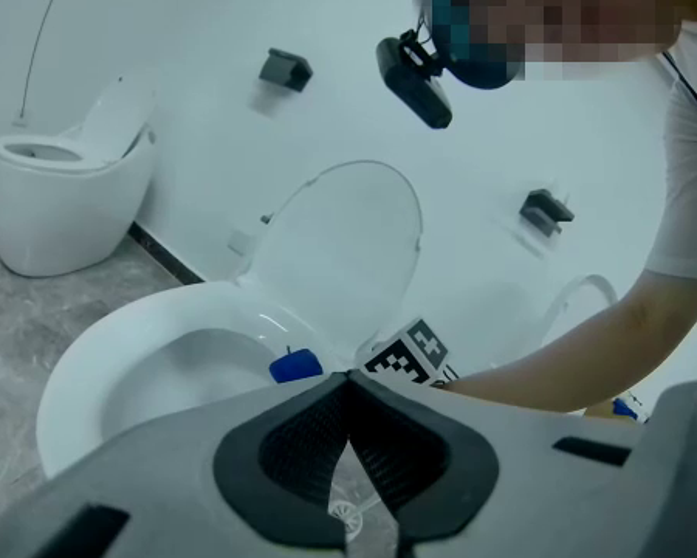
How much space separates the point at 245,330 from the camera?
42.0 cm

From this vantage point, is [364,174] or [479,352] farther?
[479,352]

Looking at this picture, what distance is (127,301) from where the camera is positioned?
686mm

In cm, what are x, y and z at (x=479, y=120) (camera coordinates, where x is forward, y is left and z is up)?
(69.4, -49.4, 57.7)

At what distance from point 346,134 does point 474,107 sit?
1.643 feet

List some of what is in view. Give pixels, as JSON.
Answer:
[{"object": "toilet seat", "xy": [85, 355]}]

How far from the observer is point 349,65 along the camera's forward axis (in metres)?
0.70

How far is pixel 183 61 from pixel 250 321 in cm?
137.8

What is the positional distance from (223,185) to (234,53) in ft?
2.11

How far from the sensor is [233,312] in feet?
1.37

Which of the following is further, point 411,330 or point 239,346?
point 239,346

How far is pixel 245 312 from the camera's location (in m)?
0.43

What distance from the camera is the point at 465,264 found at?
82.1 cm

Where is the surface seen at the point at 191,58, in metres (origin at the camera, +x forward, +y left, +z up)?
(0.729, 0.782, 1.092)

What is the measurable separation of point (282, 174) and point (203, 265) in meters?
0.55

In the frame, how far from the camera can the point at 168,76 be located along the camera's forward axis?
75.9 centimetres

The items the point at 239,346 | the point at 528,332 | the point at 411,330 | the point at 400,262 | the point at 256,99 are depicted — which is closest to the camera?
the point at 411,330

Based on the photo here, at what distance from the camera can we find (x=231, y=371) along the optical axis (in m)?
0.48
